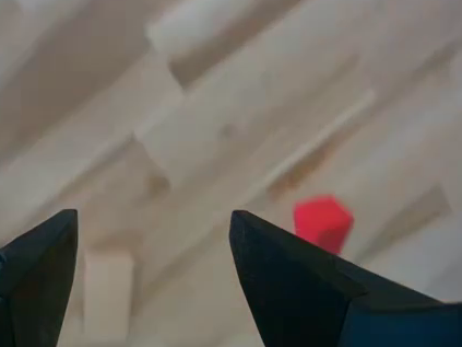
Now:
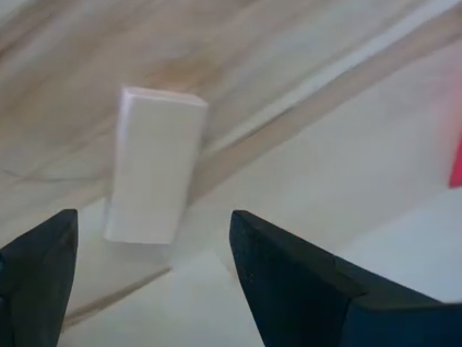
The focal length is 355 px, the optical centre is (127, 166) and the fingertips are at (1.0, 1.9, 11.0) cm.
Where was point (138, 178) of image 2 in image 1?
[99, 302]
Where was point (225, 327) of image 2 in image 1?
out of view
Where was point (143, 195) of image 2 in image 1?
[103, 311]
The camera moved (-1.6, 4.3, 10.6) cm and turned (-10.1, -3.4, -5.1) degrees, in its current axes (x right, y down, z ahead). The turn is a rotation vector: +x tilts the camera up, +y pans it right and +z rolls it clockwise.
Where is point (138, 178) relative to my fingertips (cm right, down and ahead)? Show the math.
In image 1: (99, 302)
Lens distortion: small
With the camera's turn undone = (99, 302) rotated by (10.1, 3.4, 5.1) degrees = (112, 232)
Shift in y = 232 − 178 = 54 px
Pixels from centre = 232 − 166 = 66 px
Depth = (focal length × move down − pixels from centre × move ahead) ÷ shift = (355 × 4.3 − 66 × 10.6) ÷ 54 = (1526.5 − 699.6) ÷ 54 = 826.9 ÷ 54 = 15.3 cm
Right of the camera = (x − centre x) × depth ÷ focal length = (138 − 127) × 15.3 ÷ 355 = 0.5 cm
Down from the camera = (y − centre y) × depth ÷ focal length = (178 − 166) × 15.3 ÷ 355 = 0.5 cm
From the fingertips = (right, down, depth) − fingertips = (0.5, 0.5, 15.3) − (1.0, 1.9, 11.0) = (-0.5, -1.4, 4.3) cm
If I closed now, would that point be between the fingertips? no
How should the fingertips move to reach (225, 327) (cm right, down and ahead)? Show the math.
In image 1: out of view, so can't triangulate
Estimated depth ≈ 20.7 cm
Right of the camera = (x − centre x) × depth ÷ focal length = (225 − 127) × 20.7 ÷ 355 = 5.7 cm
Down from the camera = (y − centre y) × depth ÷ focal length = (327 − 166) × 20.7 ÷ 355 = 9.4 cm
From the fingertips = (right, down, depth) − fingertips = (5.7, 9.4, 20.7) − (1.0, 1.9, 11.0) = (4.7, 7.5, 9.7) cm
If I closed now, would that point be between the fingertips? no
